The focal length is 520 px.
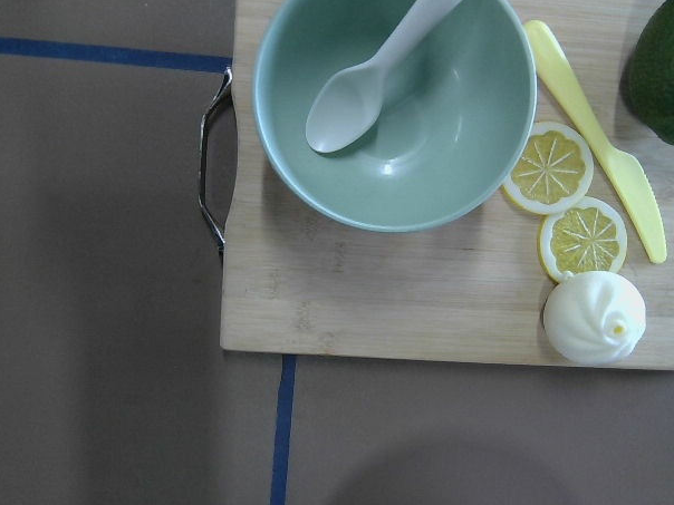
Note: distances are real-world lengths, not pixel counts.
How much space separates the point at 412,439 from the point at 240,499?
120mm

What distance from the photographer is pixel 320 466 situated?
0.340 metres

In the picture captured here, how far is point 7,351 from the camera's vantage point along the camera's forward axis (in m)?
0.325

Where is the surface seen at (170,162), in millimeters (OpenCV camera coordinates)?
(-105, -57, 324)

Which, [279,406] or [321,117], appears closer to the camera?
[321,117]

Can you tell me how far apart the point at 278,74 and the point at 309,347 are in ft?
0.541

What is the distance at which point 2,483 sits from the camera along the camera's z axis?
33.0 cm

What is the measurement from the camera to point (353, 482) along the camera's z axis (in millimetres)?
342

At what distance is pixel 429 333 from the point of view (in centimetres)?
33.3

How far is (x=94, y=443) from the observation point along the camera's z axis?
0.331m

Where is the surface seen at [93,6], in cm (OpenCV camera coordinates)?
(-15.0, -15.2, 31.6)

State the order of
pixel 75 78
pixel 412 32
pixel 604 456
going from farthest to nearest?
pixel 604 456 → pixel 75 78 → pixel 412 32

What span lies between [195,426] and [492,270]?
217 millimetres

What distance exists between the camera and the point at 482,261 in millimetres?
332

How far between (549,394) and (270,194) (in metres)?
0.226

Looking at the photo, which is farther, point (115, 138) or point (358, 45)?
point (115, 138)

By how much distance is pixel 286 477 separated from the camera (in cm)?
33.9

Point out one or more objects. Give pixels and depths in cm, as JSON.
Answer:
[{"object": "cutting board", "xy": [425, 301], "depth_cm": 33.1}, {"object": "green bowl", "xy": [396, 112], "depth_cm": 30.3}]
